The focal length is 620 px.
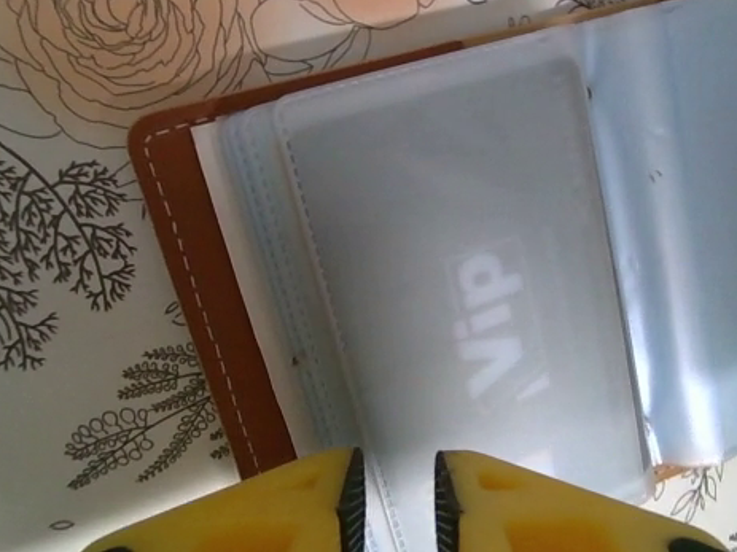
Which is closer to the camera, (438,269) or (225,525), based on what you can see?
(225,525)

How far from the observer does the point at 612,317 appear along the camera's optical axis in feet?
0.39

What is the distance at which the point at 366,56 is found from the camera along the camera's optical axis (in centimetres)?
10.6

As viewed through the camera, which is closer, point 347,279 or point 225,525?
point 225,525

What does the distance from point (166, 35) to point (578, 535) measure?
9.0 centimetres

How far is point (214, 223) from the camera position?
96mm

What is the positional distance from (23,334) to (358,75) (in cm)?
6.7

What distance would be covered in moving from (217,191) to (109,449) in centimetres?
4.7

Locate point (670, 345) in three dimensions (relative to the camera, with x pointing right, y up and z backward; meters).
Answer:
(0.062, -0.014, -0.125)

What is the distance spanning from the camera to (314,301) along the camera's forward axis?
3.91 inches

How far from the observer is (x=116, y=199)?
0.320ft

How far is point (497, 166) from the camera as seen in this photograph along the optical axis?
105mm

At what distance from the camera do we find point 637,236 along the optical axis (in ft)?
0.39

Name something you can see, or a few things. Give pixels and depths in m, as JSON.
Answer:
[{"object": "vip card", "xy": [462, 298], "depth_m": 0.107}]

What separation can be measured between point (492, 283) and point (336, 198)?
0.105 feet

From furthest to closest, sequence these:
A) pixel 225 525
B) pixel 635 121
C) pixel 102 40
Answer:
pixel 635 121
pixel 102 40
pixel 225 525

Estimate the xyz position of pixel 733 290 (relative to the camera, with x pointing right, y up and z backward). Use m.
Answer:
(0.078, -0.003, -0.129)

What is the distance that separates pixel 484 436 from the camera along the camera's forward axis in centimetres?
11.3
